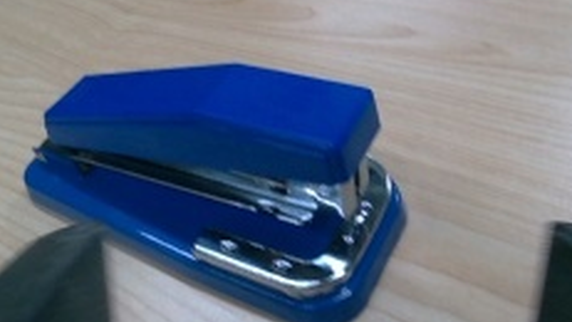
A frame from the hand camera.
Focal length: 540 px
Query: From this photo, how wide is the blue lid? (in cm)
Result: ~2.8 cm.
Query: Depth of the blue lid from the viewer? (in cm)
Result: ~13.2 cm.
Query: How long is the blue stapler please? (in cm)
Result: ~11.8 cm.
